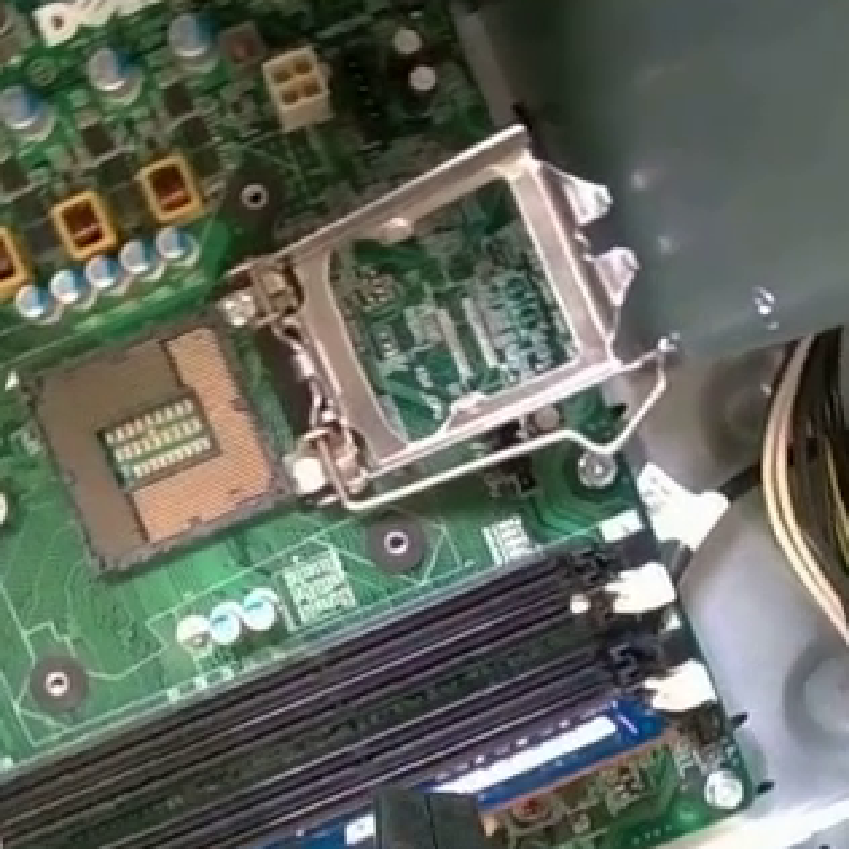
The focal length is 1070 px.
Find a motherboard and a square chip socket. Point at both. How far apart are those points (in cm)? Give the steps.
Motherboard: pixel (1, 603), depth ≈ 21.6 cm
Square chip socket: pixel (149, 428), depth ≈ 21.3 cm
Difference across the image ≈ 4.7 cm
Depth difference = 21.6 - 21.3 = 0.3 cm
Distance = √(difference across the image² + depth difference²) = √(4.7² + 0.3²) = 4.7 cm
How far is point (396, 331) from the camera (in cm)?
21.4
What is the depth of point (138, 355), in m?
0.210
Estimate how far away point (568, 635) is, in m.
0.213
